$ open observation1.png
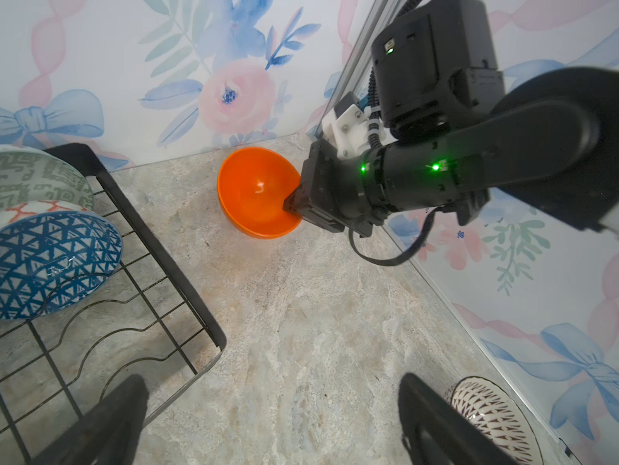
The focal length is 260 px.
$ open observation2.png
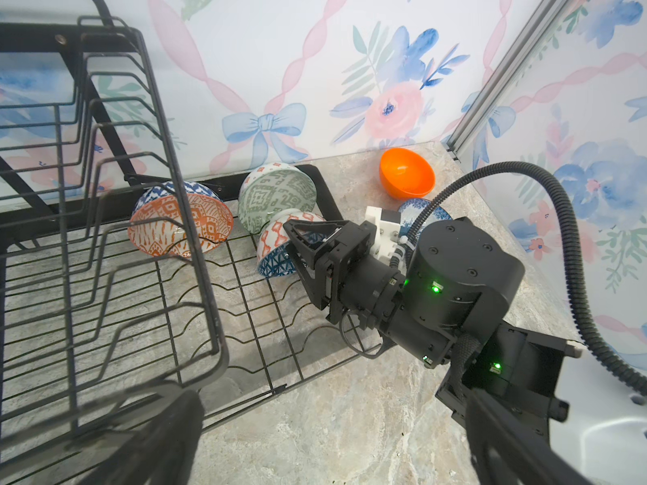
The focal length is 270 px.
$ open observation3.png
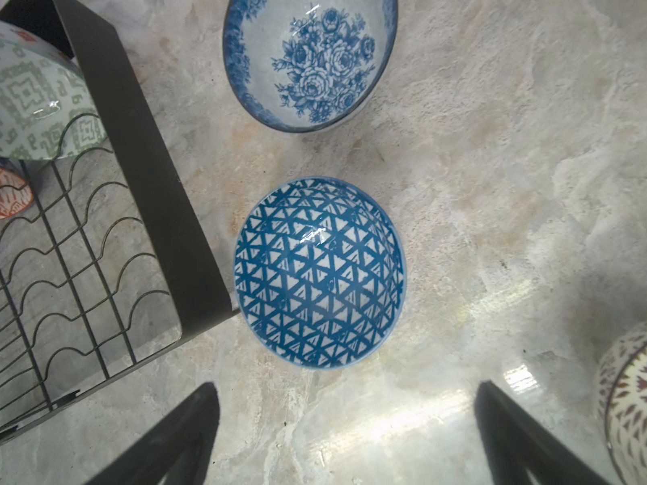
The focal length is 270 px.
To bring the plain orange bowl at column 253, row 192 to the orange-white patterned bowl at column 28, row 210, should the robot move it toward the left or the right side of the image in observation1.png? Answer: Left
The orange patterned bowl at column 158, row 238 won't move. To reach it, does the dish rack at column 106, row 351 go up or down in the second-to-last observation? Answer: Up
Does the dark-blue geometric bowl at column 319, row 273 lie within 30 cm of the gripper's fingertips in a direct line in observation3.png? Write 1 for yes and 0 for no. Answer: 1
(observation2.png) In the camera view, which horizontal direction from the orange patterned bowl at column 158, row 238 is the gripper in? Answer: Right
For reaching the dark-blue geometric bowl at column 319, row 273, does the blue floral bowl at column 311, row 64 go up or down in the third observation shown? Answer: Down
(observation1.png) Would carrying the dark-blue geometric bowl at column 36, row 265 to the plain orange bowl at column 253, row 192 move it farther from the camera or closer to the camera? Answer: Farther
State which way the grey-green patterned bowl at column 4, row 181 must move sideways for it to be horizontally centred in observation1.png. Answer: Right
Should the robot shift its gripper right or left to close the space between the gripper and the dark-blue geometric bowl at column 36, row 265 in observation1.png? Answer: Left
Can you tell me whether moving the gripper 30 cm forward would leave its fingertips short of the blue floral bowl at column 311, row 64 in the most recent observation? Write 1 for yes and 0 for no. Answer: 0
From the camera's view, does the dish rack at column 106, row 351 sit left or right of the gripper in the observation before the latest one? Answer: Left
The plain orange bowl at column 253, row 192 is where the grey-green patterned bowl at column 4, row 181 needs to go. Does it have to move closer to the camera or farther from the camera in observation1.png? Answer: Farther
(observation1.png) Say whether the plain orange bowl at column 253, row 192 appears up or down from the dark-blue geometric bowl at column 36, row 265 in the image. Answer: Up
